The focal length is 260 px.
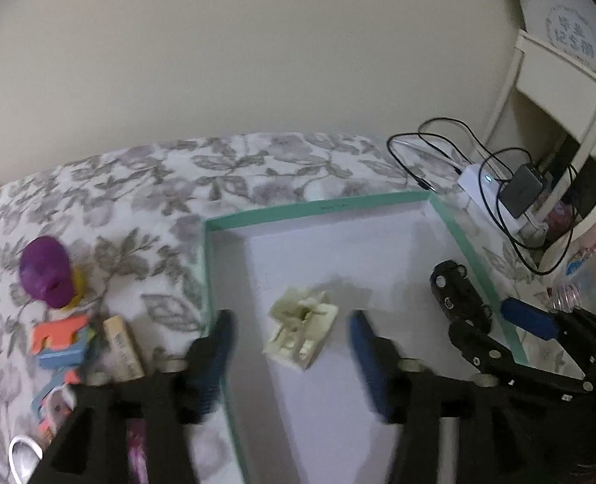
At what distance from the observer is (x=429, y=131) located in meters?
0.41

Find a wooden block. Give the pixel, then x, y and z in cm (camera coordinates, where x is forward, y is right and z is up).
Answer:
(122, 349), at (14.2, -12.2, -7.4)

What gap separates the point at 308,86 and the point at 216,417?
399 mm

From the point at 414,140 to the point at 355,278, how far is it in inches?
11.43

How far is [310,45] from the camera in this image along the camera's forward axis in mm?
283

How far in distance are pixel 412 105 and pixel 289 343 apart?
414 mm

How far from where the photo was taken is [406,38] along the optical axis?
0.27m

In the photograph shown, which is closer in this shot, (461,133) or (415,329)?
(415,329)

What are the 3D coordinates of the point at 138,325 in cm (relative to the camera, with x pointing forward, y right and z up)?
(17.2, -12.6, -6.6)

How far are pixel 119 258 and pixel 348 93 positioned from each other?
0.37 metres

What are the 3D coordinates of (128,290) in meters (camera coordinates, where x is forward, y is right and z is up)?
(0.188, -0.146, -0.041)

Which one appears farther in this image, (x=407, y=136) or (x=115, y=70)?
(x=407, y=136)

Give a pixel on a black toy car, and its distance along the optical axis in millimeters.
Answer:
(455, 293), 182 millimeters

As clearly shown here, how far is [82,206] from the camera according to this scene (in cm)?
24.2

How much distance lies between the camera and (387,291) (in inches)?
8.20

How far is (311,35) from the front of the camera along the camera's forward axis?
27.1cm

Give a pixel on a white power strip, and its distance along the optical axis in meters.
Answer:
(483, 181), 0.287 meters

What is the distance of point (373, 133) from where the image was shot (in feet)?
1.32

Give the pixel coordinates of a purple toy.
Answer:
(45, 272)

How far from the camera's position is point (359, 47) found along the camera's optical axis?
0.29 meters

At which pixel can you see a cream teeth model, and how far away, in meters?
(302,335), 0.141 meters

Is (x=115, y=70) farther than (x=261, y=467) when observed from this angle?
Yes
